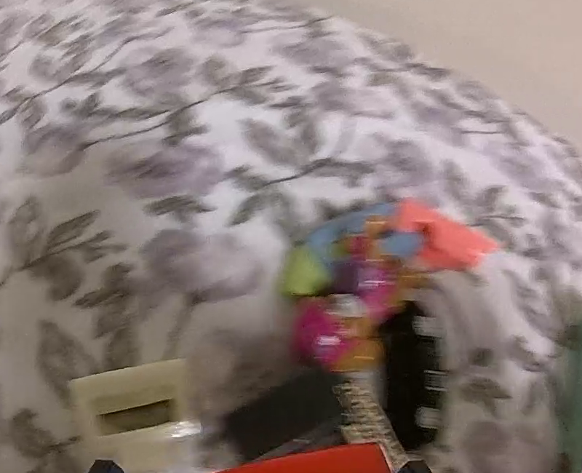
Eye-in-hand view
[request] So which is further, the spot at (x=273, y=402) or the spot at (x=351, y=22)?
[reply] the spot at (x=351, y=22)
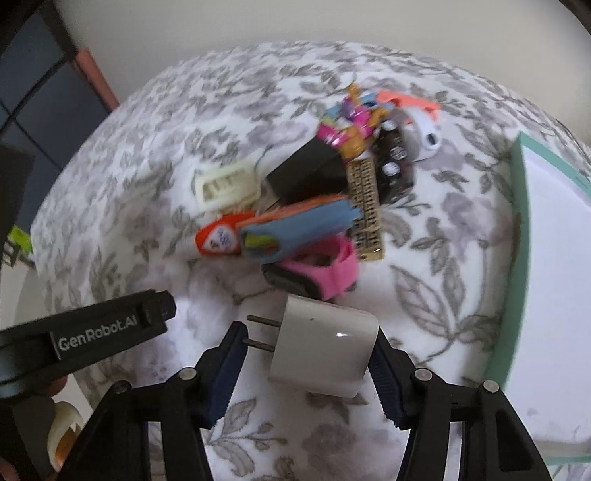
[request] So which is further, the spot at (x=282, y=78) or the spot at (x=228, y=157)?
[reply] the spot at (x=282, y=78)
